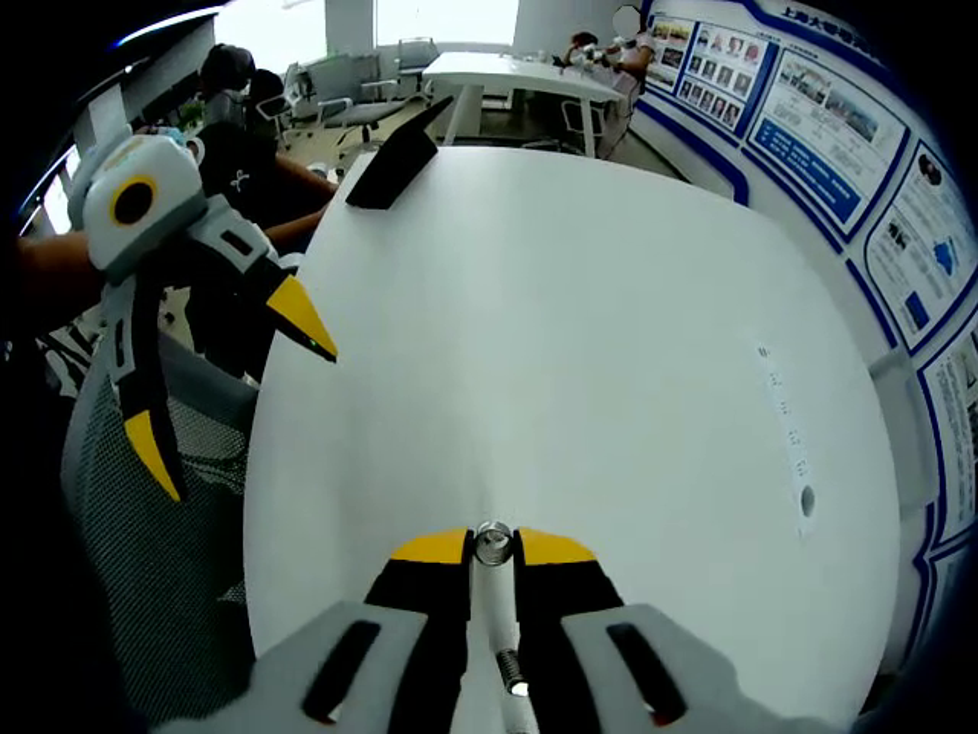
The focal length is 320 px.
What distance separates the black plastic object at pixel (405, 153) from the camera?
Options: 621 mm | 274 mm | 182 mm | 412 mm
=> 412 mm
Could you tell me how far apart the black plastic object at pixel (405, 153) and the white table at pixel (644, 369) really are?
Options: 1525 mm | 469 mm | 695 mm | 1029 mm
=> 469 mm
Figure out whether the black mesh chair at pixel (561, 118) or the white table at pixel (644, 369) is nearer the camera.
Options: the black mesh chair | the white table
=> the white table
